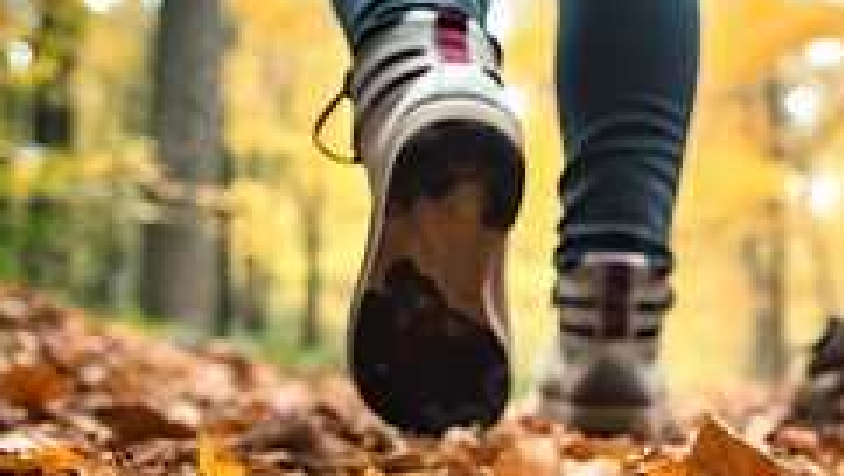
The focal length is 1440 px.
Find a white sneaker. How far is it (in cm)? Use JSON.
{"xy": [436, 222], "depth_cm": 91.7}
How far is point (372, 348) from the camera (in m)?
0.964
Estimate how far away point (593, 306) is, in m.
1.091
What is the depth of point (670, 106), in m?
1.092
